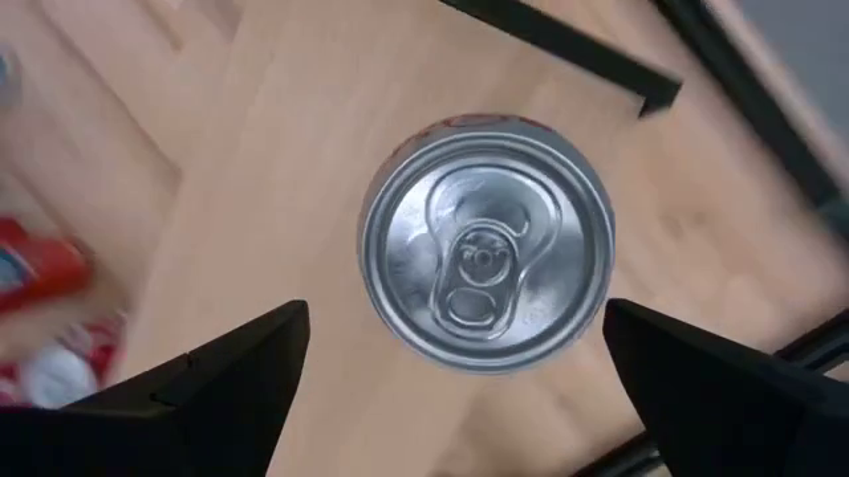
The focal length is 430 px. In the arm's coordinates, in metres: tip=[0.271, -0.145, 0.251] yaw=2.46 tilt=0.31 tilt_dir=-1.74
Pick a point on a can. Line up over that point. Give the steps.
Can: pixel (490, 241)
Where the gripper would land: (464, 303)
Error right in the picture ≈ 0.006 m
Error up in the picture ≈ 0.018 m
Picture right, in the arm's axes = (cos(yaw), sin(yaw)) = (cos(2.46), sin(2.46)) = (-0.777, 0.630)
Picture up, in the arm's axes = (-sin(yaw), cos(yaw)) = (-0.630, -0.777)
Move = error right × picture right + error up × picture up = 0.006 × (-0.777, 0.630) + 0.018 × (-0.630, -0.777) = (-0.016, -0.010) m
New position = tip + move = (0.271, -0.145) + (-0.016, -0.010) = (0.255, -0.155) m
Length of the move = √((-0.016)² + (-0.010)²) = 0.019 m
Already lined up (within 0.02 m)? 0.019 < 0.02, so yes
